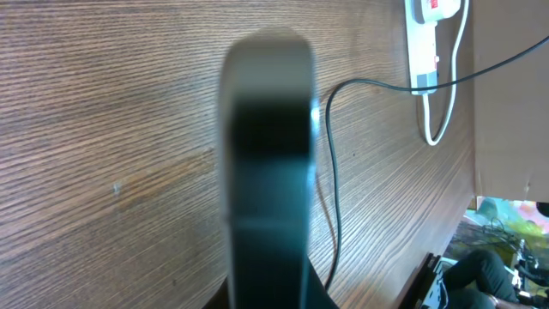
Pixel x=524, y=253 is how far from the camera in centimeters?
166.7
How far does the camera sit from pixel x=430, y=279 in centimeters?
47.3
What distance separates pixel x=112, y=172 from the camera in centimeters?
15.0
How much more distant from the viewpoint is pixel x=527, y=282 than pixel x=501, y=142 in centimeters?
87.8
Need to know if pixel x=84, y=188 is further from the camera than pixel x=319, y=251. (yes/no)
no
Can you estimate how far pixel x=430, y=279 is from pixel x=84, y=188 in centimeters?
52.9
